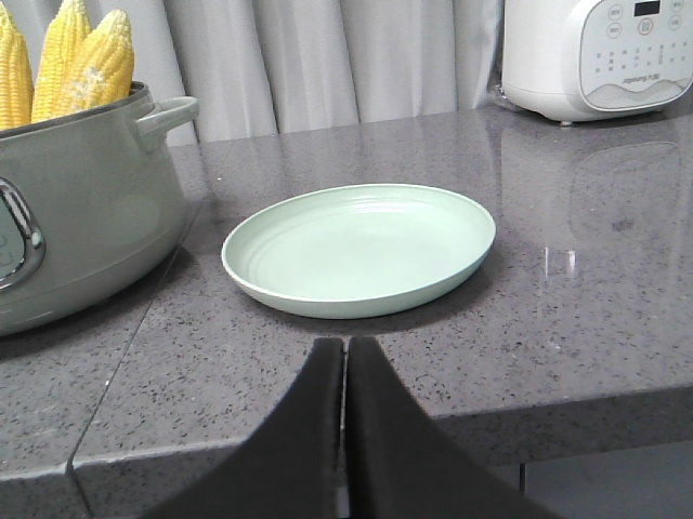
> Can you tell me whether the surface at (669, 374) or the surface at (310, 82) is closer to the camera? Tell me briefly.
Looks like the surface at (669, 374).
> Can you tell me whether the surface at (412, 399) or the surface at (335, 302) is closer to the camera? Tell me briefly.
Looks like the surface at (412, 399).
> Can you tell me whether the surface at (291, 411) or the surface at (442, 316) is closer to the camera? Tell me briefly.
Looks like the surface at (291, 411).
